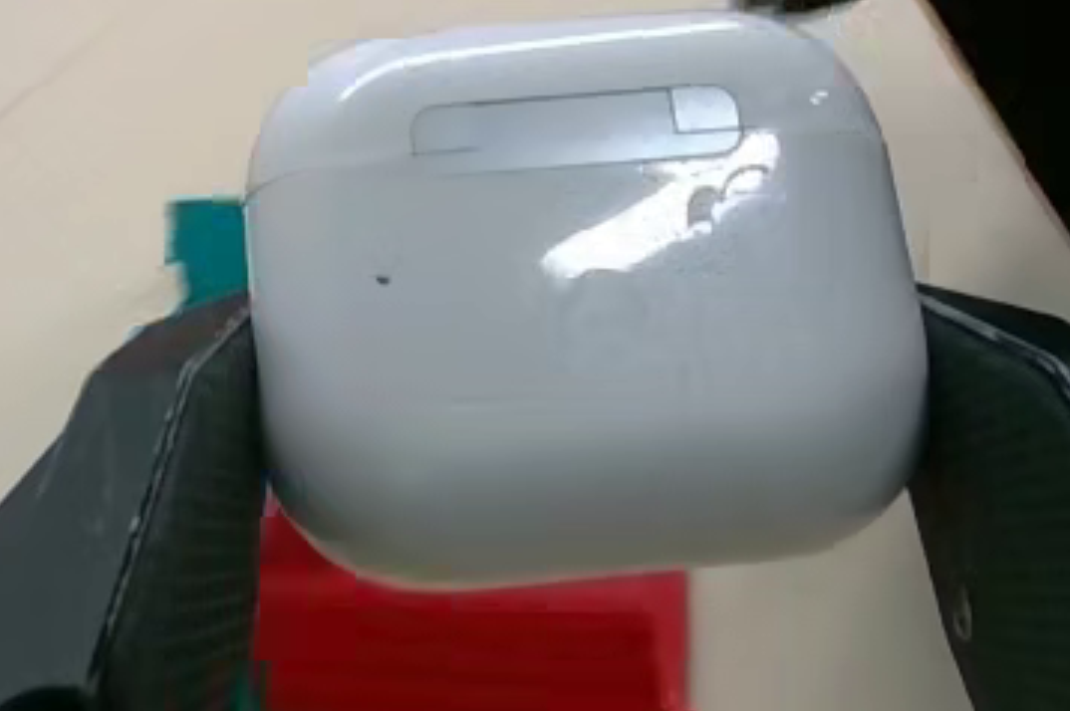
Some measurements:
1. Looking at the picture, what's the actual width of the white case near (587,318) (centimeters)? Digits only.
5
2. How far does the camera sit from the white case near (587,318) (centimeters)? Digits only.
9
